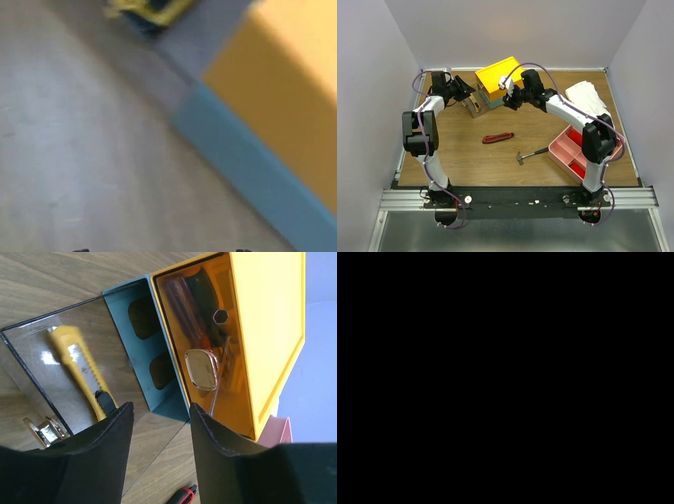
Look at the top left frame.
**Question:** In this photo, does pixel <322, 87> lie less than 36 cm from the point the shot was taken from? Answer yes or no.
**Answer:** yes

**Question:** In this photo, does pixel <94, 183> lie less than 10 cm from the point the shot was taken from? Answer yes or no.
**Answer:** no

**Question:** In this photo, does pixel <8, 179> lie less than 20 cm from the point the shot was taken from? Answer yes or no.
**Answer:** no

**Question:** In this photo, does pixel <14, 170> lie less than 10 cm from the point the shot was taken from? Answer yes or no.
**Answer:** no

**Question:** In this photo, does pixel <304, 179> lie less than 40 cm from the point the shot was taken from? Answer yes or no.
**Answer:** yes

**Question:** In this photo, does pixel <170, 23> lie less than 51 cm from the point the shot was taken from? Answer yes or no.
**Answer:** yes

